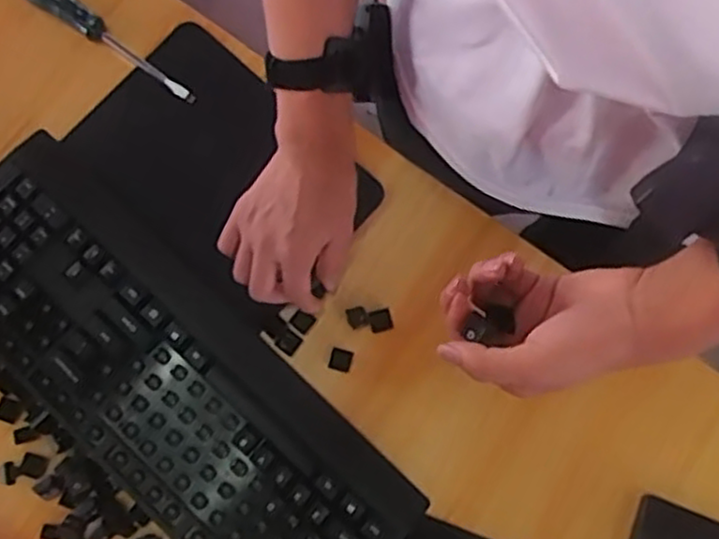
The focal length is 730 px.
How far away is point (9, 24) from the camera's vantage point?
2.035ft

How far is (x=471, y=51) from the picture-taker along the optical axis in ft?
1.45

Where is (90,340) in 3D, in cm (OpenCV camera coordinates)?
(-21.0, 5.5, 56.2)

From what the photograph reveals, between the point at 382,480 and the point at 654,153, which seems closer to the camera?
the point at 654,153

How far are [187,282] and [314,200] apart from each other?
0.13 meters

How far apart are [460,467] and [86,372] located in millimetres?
301

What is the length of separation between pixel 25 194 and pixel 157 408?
0.664 ft

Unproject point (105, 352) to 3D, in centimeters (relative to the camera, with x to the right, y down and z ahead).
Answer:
(-19.8, 6.5, 56.2)

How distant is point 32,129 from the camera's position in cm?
60.8

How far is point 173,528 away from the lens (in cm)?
54.6

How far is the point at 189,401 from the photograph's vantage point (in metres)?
0.57

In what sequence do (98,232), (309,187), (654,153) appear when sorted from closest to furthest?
(654,153) < (309,187) < (98,232)

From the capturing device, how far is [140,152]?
606mm

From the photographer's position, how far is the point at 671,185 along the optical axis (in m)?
0.36

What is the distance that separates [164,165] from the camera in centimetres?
60.1

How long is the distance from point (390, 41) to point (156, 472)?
36.6cm

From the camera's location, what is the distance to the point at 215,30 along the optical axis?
63.7 centimetres

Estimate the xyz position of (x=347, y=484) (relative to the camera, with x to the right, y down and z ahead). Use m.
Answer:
(-0.010, 0.161, 0.553)

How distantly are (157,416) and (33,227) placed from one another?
18.1 centimetres

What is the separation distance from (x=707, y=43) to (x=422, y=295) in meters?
0.34

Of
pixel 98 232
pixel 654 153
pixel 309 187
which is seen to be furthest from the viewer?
pixel 98 232

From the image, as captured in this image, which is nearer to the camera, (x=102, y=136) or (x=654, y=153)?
(x=654, y=153)
